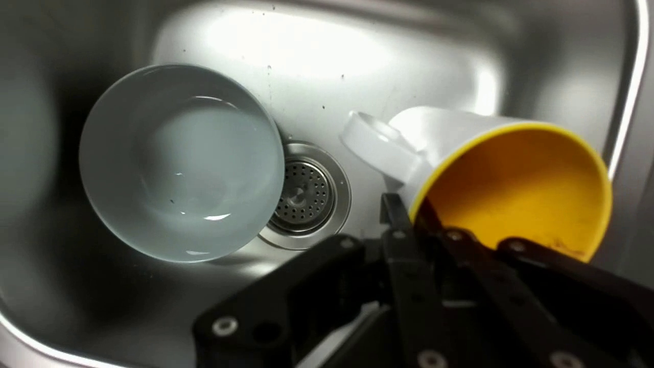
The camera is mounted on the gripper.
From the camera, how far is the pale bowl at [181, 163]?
Maybe 40 centimeters.

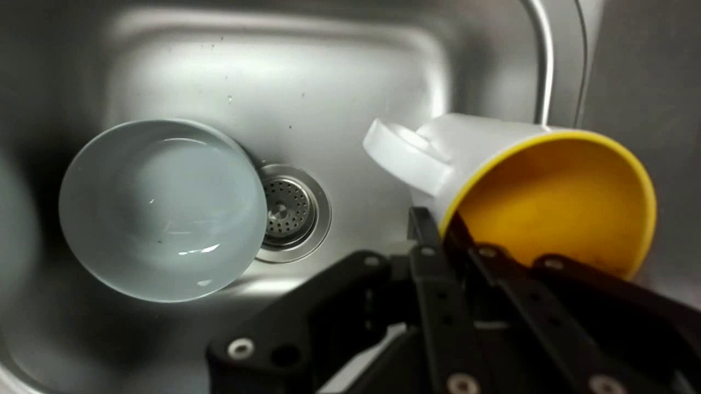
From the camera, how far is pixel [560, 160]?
Maybe 18 centimeters.

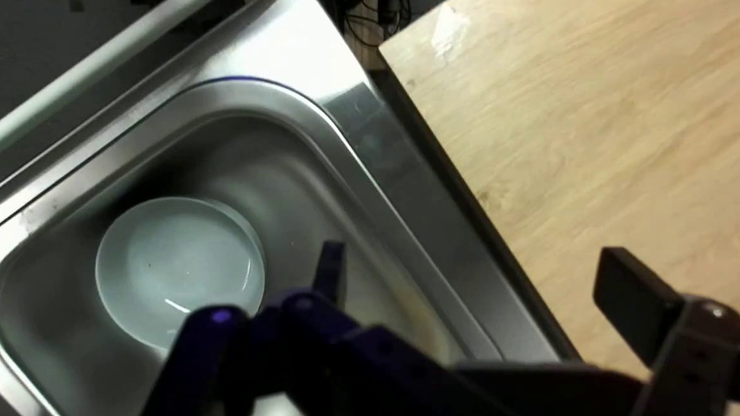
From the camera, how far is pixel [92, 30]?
Maybe 137 centimeters.

